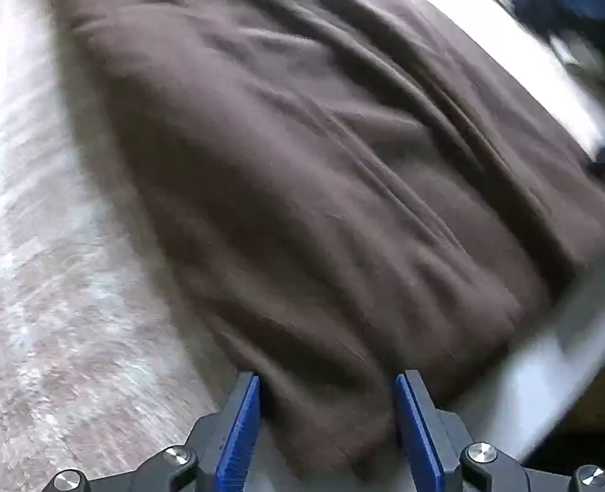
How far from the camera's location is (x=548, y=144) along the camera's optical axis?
0.167 m

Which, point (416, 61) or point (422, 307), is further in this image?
point (416, 61)

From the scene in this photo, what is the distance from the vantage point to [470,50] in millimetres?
192

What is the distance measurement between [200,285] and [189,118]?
6.7 cm

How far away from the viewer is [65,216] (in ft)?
0.483

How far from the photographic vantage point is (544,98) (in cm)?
21.2

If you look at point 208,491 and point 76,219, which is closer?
point 208,491

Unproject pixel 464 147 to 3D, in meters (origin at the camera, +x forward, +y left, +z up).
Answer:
(0.158, -0.072, 0.046)

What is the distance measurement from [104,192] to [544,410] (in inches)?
8.40

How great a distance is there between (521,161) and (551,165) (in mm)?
20

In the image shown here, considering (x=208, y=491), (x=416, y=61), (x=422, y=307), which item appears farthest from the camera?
(x=416, y=61)

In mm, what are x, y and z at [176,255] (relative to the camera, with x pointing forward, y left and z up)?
(140, 48, -3)

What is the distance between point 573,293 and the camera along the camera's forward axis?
152 millimetres

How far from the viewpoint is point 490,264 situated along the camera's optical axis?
0.141 m

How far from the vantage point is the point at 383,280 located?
12.2 cm

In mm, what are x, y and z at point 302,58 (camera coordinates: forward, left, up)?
(169, 1, 90)

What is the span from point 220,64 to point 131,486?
0.536ft

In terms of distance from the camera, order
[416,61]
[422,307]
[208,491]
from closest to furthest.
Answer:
[208,491] → [422,307] → [416,61]

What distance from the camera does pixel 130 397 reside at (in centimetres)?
12.0

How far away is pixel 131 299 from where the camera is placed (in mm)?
135

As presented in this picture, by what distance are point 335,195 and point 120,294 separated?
0.089 metres

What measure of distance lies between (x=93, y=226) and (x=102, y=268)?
21mm
